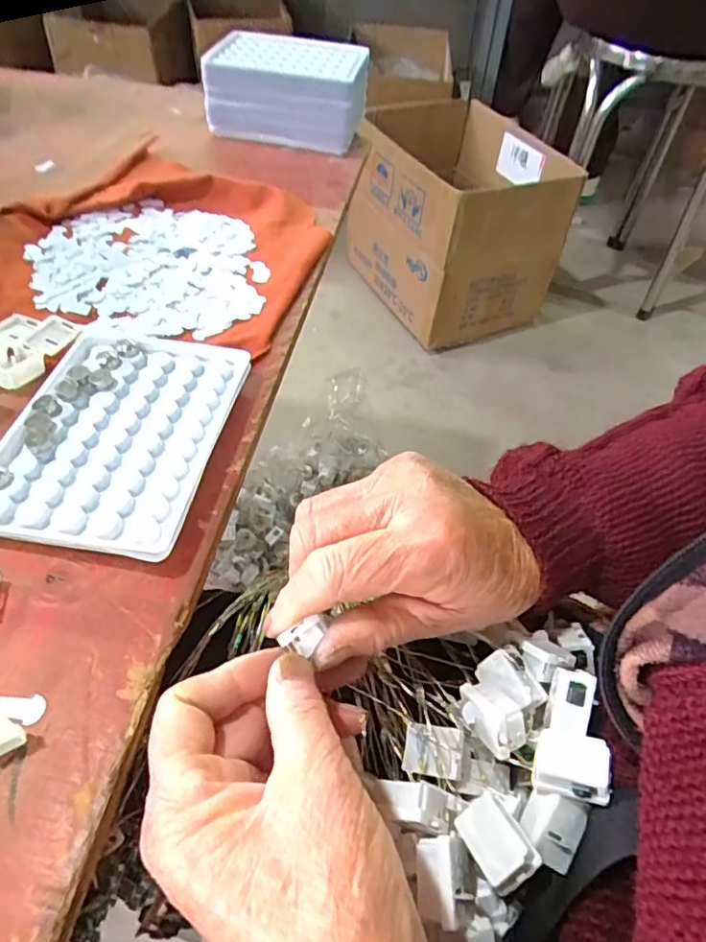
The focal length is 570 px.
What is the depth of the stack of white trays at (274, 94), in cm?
52.4
